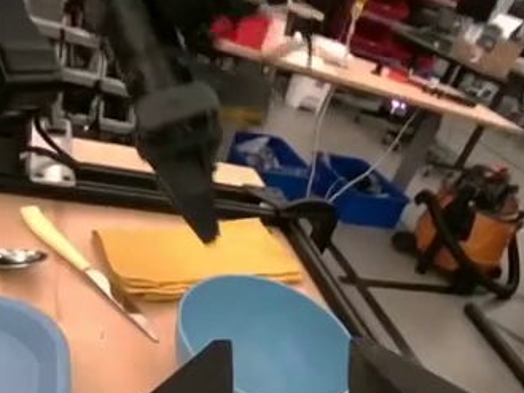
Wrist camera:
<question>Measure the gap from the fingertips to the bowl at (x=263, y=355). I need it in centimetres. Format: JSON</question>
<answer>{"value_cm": 35}</answer>
